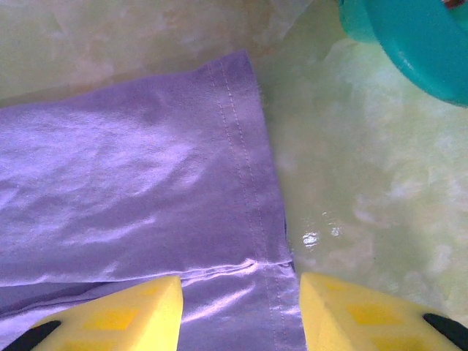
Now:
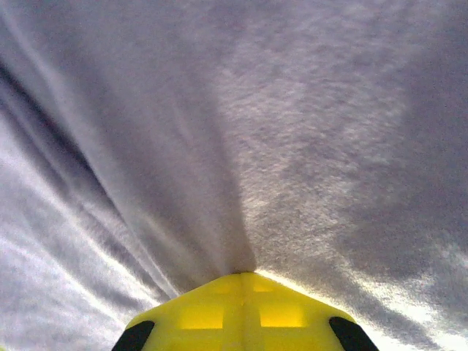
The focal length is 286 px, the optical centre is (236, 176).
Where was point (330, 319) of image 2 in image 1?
on the gripper
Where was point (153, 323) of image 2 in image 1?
on the gripper
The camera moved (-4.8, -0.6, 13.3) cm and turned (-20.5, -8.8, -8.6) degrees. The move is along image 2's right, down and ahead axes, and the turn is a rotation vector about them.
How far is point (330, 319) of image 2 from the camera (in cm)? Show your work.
Same point in image 1: it moves with the camera, so can't triangulate
Depth by eye ≈ 6.2 cm
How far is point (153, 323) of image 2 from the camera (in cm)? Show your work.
Same point in image 1: it moves with the camera, so can't triangulate
Depth by eye ≈ 6.2 cm
